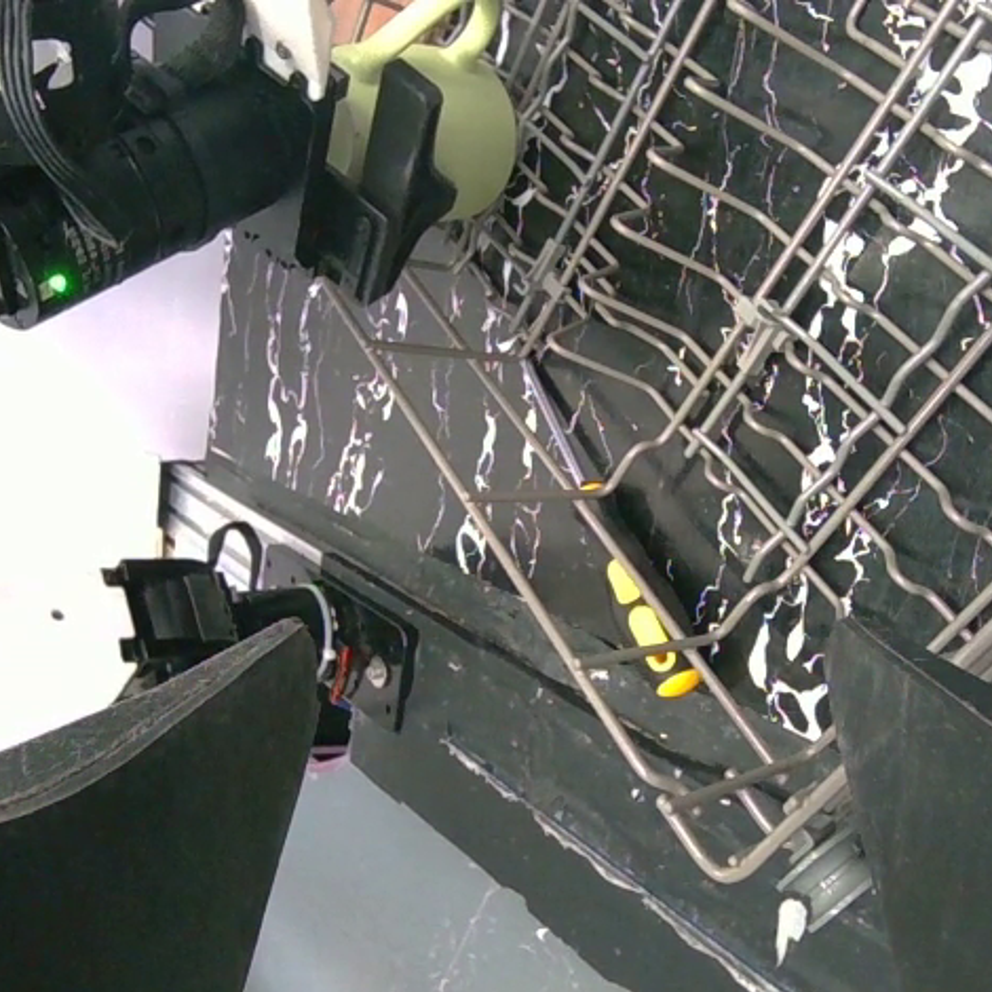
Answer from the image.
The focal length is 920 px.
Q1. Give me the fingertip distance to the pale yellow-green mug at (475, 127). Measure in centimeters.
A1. 35.4 centimeters

